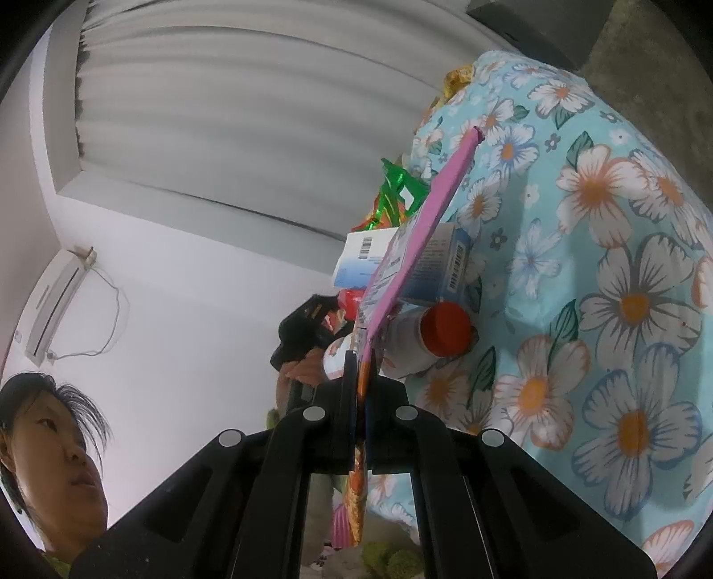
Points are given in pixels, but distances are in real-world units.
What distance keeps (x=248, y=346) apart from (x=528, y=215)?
1.792 meters

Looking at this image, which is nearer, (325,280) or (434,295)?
(434,295)

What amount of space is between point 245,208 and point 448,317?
1621mm

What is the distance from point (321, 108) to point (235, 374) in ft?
5.339

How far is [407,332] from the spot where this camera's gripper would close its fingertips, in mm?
94

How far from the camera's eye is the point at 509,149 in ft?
0.656

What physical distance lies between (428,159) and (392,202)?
0.285 ft

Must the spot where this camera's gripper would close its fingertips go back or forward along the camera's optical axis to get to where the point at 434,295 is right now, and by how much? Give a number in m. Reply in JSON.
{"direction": "forward", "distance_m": 0.093}

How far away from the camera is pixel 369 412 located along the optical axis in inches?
3.36

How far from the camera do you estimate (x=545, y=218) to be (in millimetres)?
154

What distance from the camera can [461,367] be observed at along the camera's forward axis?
201 millimetres

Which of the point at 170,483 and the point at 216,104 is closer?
the point at 170,483

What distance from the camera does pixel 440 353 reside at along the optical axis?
0.201m

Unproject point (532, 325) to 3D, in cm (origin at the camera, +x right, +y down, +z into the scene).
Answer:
(10.6, 1.7, 14.8)

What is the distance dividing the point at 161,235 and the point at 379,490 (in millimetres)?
1701

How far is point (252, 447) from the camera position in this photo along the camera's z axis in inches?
2.67

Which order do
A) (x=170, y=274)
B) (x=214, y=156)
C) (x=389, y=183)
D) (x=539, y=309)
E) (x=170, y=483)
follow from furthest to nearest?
1. (x=170, y=274)
2. (x=214, y=156)
3. (x=389, y=183)
4. (x=539, y=309)
5. (x=170, y=483)

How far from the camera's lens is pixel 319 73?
82.0cm

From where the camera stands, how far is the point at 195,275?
1.503m

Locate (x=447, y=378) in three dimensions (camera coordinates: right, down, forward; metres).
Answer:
(0.070, 0.067, 0.213)

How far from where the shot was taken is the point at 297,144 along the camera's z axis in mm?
1134

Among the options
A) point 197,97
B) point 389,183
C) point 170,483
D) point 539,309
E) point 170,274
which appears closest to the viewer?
point 170,483

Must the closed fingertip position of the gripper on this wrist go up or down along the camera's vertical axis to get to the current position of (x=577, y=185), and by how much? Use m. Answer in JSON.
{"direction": "up", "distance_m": 0.108}

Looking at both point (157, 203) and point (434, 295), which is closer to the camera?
point (434, 295)

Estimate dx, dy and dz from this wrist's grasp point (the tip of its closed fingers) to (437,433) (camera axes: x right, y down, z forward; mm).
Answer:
(20, 2, -59)

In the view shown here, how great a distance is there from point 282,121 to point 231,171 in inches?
17.75

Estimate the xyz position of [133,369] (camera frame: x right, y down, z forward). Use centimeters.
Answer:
(-166.9, 52.7, 144.3)
